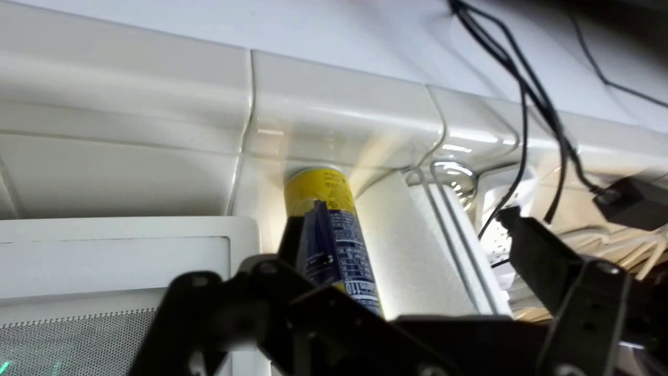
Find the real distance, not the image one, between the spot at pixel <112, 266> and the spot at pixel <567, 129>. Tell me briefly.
They're about 16.1in apart.
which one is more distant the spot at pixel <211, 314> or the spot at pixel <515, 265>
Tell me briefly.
The spot at pixel <515, 265>, I'd say.
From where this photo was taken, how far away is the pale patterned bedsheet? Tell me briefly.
I'd need a view that shows the pale patterned bedsheet, and this one doesn't.
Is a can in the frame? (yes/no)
yes
